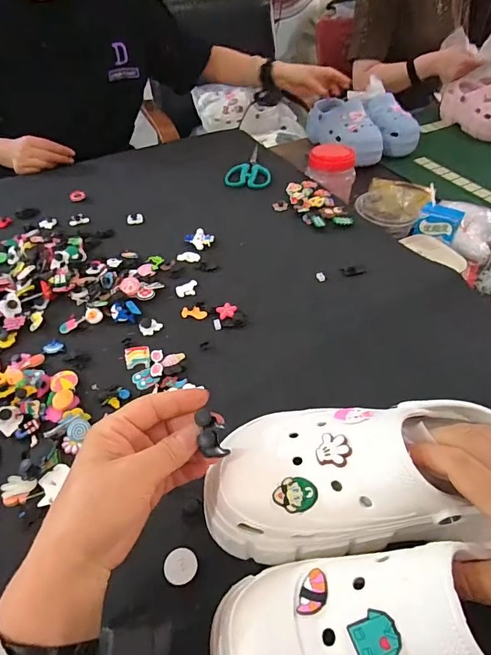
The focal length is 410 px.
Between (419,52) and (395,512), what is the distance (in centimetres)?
155.9

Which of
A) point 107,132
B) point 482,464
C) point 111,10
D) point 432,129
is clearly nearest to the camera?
point 482,464

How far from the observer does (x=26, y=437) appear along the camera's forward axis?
0.400 metres

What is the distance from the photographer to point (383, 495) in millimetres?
264

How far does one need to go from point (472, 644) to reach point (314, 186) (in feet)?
2.283

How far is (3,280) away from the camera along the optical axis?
21.52 inches

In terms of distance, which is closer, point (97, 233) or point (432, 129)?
point (97, 233)

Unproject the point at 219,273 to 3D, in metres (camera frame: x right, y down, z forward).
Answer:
(-0.037, -0.076, 0.578)

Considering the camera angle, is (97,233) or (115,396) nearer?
(115,396)

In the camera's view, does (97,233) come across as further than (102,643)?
Yes

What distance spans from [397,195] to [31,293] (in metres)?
0.698

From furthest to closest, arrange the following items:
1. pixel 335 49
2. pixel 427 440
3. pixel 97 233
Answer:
pixel 335 49
pixel 97 233
pixel 427 440

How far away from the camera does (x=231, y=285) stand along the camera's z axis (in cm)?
55.5

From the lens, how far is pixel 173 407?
285 mm

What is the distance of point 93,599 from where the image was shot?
232mm

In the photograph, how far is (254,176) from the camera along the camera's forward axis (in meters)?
0.784

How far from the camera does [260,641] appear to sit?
0.228 meters

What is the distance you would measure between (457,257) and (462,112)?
31.65 inches

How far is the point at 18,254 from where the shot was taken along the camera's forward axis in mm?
602

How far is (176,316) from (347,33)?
5.012 ft

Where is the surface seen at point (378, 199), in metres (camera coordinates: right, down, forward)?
(0.272, -0.262, 0.852)

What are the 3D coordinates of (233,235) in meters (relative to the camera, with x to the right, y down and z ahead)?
(-0.018, -0.144, 0.647)

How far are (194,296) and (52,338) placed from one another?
0.180 metres
